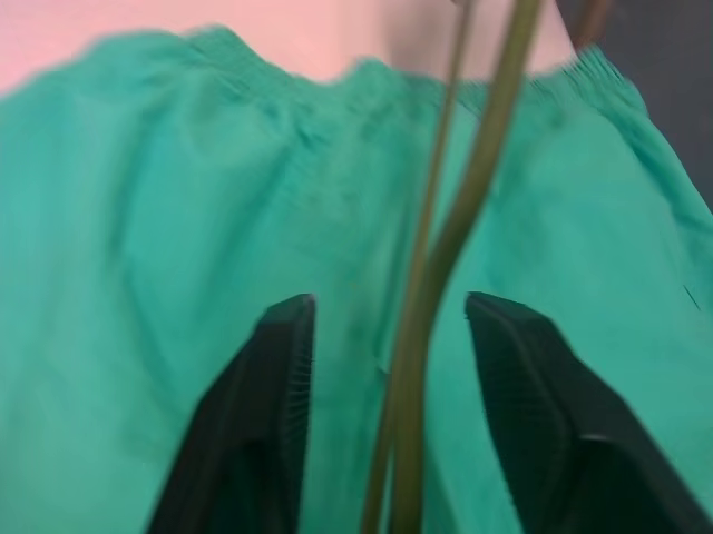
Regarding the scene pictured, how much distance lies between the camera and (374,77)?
0.221 meters

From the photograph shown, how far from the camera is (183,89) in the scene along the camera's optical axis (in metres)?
0.205

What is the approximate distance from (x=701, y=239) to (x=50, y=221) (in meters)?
0.256

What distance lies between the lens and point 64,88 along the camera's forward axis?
209 millimetres

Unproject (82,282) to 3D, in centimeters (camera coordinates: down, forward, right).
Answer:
(0.5, 16.0, -10.1)

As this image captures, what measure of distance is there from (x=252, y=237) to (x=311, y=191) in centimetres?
3.1

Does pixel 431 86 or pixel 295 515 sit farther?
pixel 431 86

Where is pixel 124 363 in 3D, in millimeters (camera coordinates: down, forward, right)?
(32, 148, -79)

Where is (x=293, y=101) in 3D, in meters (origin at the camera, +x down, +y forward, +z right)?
(-0.081, 0.212, -0.030)

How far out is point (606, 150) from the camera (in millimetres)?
186

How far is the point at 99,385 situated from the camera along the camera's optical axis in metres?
0.144

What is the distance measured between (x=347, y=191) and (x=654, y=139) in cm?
14.3

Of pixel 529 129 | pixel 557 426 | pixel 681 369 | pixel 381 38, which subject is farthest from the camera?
pixel 381 38

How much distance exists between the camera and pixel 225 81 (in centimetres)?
21.4

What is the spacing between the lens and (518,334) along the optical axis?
77 mm

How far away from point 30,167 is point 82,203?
0.035 meters

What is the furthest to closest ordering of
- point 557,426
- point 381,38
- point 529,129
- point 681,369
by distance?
point 381,38
point 529,129
point 681,369
point 557,426

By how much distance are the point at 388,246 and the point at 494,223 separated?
0.044 meters

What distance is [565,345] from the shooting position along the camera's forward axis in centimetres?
7.5

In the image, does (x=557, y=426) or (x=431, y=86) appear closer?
(x=557, y=426)

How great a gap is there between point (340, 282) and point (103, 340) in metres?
0.085

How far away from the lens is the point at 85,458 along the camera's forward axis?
13.4 centimetres

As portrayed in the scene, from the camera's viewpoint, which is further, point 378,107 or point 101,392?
point 378,107
